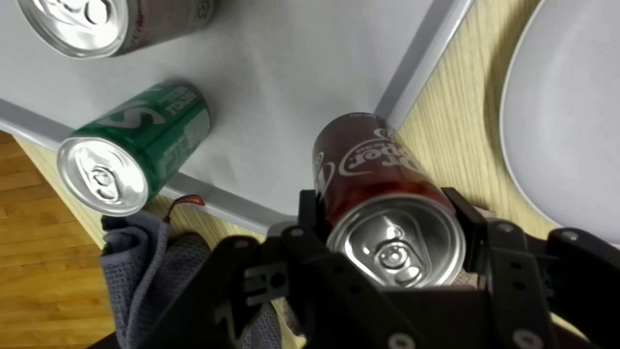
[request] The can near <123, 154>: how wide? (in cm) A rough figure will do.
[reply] 5
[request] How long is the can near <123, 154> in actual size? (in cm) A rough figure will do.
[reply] 11
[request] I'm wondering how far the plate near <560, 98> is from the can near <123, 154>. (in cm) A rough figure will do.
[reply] 29
